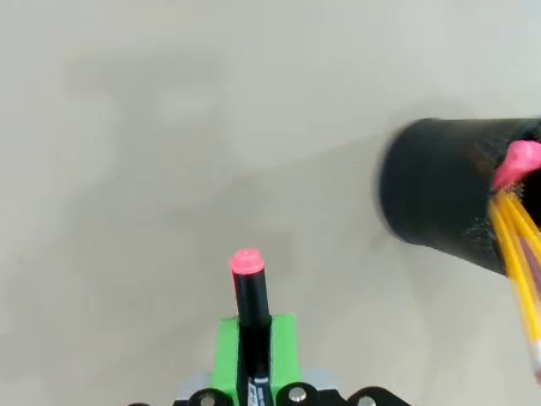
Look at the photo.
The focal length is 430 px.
closest to lens, the spot at (445,303) or the black red-ended pen at (251,296) - The black red-ended pen at (251,296)
sensor-to-spot at (92,91) distance - 8.1 inches
the spot at (535,12) to the black red-ended pen at (251,296) dist - 12.7 inches
measured distance the spot at (110,179) to the spot at (406,279) - 7.7 inches
Distance (the spot at (207,236), the spot at (445,303)) - 7.0 inches
which nearer the spot at (535,12) vs the spot at (207,236) - The spot at (207,236)
the spot at (406,279) depth estimate - 10.9 inches
viewer distance to the spot at (152,295) - 9.0 inches
